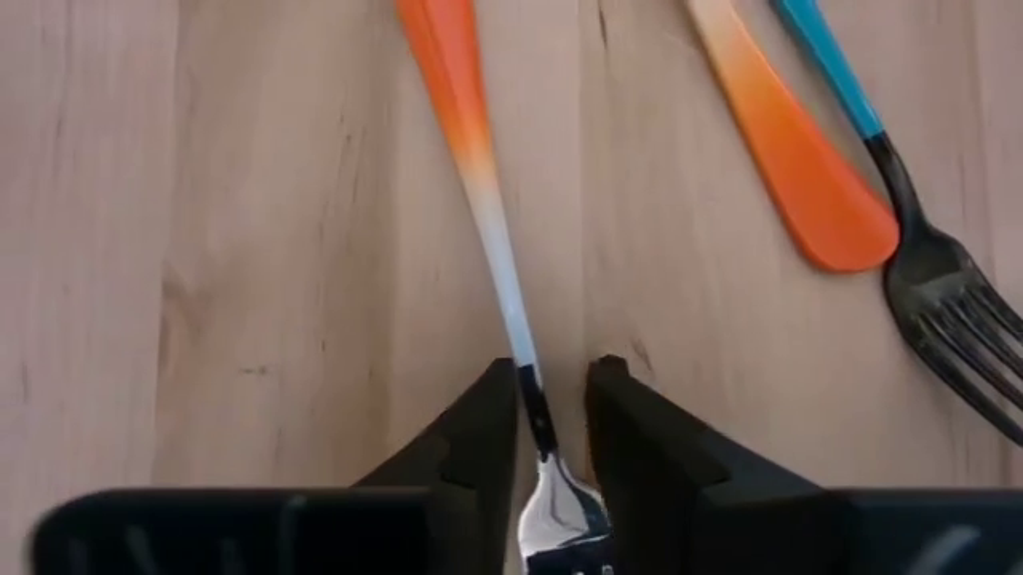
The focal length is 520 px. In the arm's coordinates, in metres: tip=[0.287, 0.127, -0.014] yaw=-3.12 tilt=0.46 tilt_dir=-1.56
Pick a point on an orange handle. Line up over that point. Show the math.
Orange handle: pixel (843, 229)
Where the gripper would land: (559, 379)
Gap right in the picture ~ 0.060 m
Gap up in the picture ~ 0.033 m
Picture right, in the arm's axes = (cos(yaw), sin(yaw)) = (cos(-3.12), sin(-3.12)) = (-1.000, -0.022)
Picture up, in the arm's axes = (-sin(yaw), cos(yaw)) = (0.022, -1.000)
Move = gap right * picture right + gap up * picture up = 0.060 * (-1.000, -0.022) + 0.033 * (0.022, -1.000) = (-0.059, -0.034) m
New position = tip + move = (0.287, 0.127) + (-0.059, -0.034) = (0.228, 0.093) m
Distance to move = sqrt((-0.059)**2 + (-0.034)**2) = 0.068 m
Already lined up (within 0.02 m)? 0.068 >= 0.02, so no
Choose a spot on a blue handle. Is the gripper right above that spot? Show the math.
Blue handle: pixel (822, 48)
Where the gripper would land: (559, 379)
Gap right in the picture ~ 0.057 m
Gap up in the picture ~ 0.072 m
Picture right, in the arm's axes = (cos(yaw), sin(yaw)) = (cos(-3.12), sin(-3.12)) = (-1.000, -0.022)
Picture up, in the arm's axes = (-sin(yaw), cos(yaw)) = (0.022, -1.000)
Move = gap right * picture right + gap up * picture up = 0.057 * (-1.000, -0.022) + 0.072 * (0.022, -1.000) = (-0.055, -0.073) m
New position = tip + move = (0.287, 0.127) + (-0.055, -0.073) = (0.232, 0.054) m
Distance to move = sqrt((-0.055)**2 + (-0.073)**2) = 0.091 m
Lined up (within 0.02 m)? 0.091 >= 0.02, so no
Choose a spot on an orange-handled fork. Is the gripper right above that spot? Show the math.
Orange-handled fork: pixel (563, 519)
Where the gripper would land: (559, 379)
Gap right in the picture ~ 0.000 m
Gap up in the picture ~ -0.027 m
Picture right, in the arm's axes = (cos(yaw), sin(yaw)) = (cos(-3.12), sin(-3.12)) = (-1.000, -0.022)
Picture up, in the arm's axes = (-sin(yaw), cos(yaw)) = (0.022, -1.000)
Move = gap right * picture right + gap up * picture up = 0.000 * (-1.000, -0.022) + (-0.027) * (0.022, -1.000) = (-0.001, 0.027) m
New position = tip + move = (0.287, 0.127) + (-0.001, 0.027) = (0.286, 0.154) m
Distance to move = sqrt((-0.001)**2 + 0.027**2) = 0.027 m
Lined up (within 0.02 m)? 0.027 >= 0.02, so no
